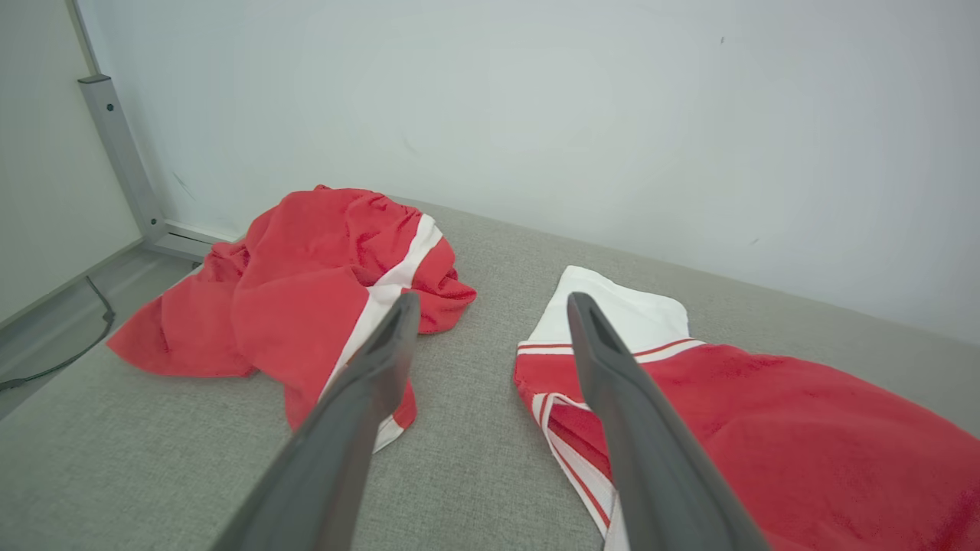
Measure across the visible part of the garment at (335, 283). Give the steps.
Actual size ≈ 19.0 cm
Endpoints: (193, 376), (433, 220)
Size in the image = √((433 − 193)² + (376 − 220)²) = 286 px
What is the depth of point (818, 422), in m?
0.222
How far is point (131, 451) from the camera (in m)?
0.189
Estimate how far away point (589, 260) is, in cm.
39.7
